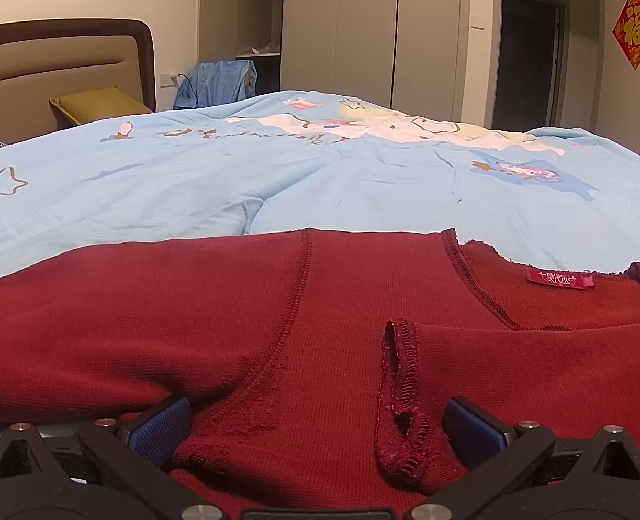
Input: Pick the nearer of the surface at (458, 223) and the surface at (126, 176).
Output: The surface at (458, 223) sits closer.
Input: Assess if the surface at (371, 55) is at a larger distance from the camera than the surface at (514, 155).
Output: yes
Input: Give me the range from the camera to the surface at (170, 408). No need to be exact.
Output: Somewhere near 114 mm.
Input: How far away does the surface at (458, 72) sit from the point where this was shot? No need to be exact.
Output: That's 2338 mm.
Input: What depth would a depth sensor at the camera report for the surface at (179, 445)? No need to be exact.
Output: Close to 114 mm.
